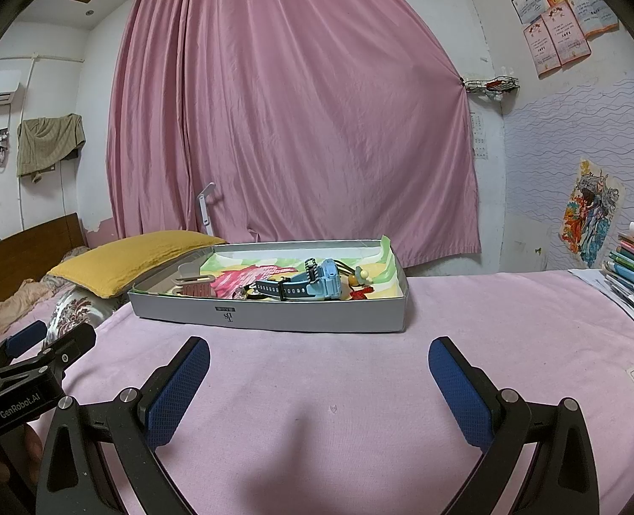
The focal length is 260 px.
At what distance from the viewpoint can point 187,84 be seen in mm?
1203

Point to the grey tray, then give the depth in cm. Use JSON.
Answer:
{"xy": [273, 316], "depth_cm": 24.7}

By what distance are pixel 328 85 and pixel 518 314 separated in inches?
52.07

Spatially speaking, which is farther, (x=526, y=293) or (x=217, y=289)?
(x=217, y=289)

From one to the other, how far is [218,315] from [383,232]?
1200 millimetres

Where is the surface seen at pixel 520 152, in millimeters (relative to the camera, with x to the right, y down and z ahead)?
(1052, -553, 966)

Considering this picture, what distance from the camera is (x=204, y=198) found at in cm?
143.1

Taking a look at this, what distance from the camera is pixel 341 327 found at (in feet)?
0.794

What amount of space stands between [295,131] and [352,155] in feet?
1.074

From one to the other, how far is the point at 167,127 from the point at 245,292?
1549 mm

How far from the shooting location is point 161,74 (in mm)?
1171

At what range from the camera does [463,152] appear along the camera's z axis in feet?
3.745

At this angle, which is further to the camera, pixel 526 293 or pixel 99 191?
pixel 99 191

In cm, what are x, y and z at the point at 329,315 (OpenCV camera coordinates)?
(1.2, 5.4, 23.9)

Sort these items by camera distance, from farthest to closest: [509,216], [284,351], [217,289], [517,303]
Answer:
[509,216] → [217,289] → [517,303] → [284,351]

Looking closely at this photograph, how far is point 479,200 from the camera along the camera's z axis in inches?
48.11

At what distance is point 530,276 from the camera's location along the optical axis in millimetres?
311

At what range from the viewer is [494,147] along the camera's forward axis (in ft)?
3.668
